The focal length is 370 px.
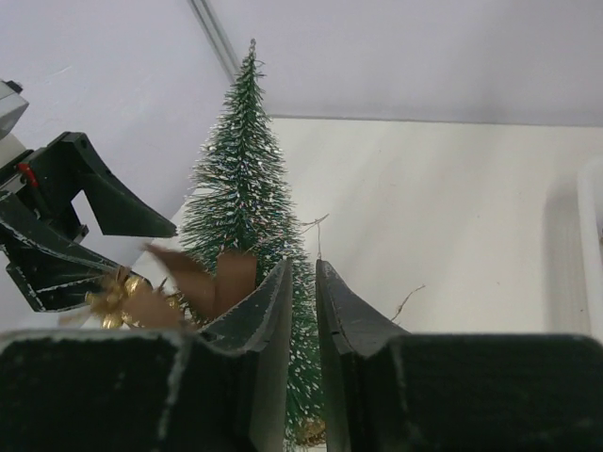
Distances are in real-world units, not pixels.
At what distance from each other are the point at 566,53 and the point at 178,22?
72.8cm

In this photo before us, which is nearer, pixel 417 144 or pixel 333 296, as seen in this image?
pixel 333 296

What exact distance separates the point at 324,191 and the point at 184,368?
68.1 cm

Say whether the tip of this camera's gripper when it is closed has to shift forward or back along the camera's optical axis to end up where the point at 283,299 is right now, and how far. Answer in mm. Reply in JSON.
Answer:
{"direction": "back", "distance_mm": 40}

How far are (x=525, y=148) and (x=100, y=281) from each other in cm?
63.4

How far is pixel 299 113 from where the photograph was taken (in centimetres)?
92.6

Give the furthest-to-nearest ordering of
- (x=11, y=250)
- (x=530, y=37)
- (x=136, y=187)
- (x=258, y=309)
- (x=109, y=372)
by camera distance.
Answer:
(x=136, y=187)
(x=530, y=37)
(x=11, y=250)
(x=258, y=309)
(x=109, y=372)

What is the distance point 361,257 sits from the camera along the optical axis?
0.577 meters

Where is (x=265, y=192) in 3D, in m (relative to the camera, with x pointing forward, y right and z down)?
(0.213, -0.023, -0.021)

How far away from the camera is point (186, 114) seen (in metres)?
0.846

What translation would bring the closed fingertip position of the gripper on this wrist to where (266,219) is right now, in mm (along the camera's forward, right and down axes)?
(66, -22, -22)

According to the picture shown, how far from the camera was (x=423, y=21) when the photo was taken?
1.986ft

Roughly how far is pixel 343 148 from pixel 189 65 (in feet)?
1.314

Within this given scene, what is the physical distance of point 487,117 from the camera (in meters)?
0.677

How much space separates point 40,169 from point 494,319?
1.623ft

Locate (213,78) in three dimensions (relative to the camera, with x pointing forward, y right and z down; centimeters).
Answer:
(88.6, -22.3, -36.2)

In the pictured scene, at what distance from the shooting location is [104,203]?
13.57 inches

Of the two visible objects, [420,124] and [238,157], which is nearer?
[238,157]

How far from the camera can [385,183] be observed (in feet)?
2.175

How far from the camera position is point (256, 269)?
214mm

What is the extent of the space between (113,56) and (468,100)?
671 millimetres

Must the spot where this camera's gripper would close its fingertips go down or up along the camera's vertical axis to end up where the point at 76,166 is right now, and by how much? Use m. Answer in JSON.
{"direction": "up", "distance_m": 0.072}

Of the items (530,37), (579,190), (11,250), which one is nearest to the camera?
(11,250)

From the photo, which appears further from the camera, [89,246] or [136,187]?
[136,187]

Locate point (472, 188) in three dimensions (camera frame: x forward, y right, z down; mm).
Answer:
(587, 267, -63)

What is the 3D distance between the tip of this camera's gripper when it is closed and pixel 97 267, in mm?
200

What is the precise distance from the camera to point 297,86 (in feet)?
2.815
